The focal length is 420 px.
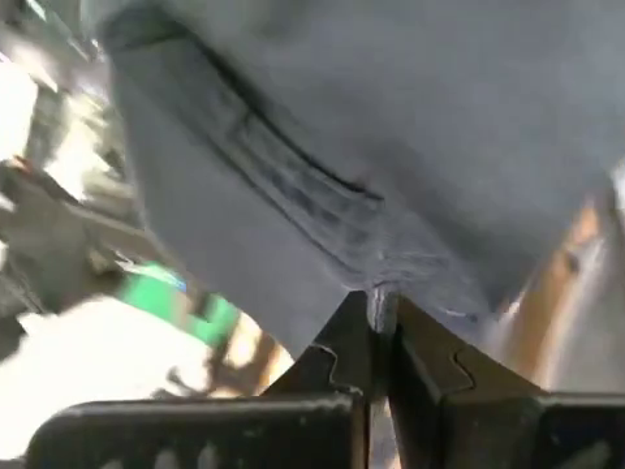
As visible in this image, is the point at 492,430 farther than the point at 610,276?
No

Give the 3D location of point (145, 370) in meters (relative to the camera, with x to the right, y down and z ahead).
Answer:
(-1.199, 0.980, 3.111)

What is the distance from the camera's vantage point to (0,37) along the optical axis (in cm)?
284.6

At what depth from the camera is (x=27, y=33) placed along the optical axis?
9.460 ft

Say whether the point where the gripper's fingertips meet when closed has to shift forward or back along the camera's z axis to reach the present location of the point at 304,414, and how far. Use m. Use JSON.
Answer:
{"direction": "back", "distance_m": 0.073}

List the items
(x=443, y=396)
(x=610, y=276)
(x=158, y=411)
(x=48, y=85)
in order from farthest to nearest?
(x=48, y=85), (x=610, y=276), (x=443, y=396), (x=158, y=411)

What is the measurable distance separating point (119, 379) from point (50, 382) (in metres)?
0.422

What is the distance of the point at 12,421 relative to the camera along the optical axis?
8.911 feet

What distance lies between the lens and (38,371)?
2.961 meters

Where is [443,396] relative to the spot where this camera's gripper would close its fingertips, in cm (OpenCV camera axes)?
(0.1, 0.4, -5.1)

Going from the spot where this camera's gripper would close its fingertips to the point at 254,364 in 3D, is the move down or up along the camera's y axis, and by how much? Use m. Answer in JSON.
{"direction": "down", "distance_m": 0.187}

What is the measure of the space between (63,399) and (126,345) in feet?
1.693

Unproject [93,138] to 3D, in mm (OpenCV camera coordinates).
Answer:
(-1675, -734, 3338)

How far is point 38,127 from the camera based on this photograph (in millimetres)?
3155

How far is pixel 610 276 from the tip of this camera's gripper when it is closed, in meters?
0.138

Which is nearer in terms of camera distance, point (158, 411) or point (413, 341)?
point (158, 411)

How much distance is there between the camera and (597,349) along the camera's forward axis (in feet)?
0.631

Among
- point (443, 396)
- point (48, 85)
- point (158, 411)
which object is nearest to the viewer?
point (158, 411)

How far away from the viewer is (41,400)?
2836 millimetres

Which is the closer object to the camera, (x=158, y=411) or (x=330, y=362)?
(x=158, y=411)

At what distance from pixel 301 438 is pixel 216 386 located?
2.213 feet

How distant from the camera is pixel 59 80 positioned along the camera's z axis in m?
3.084

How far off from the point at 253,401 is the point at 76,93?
3.759m

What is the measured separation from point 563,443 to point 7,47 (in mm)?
3710

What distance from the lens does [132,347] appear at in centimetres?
323.2

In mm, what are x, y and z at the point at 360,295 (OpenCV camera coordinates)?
(12, 14, 101)

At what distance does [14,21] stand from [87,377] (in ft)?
7.852
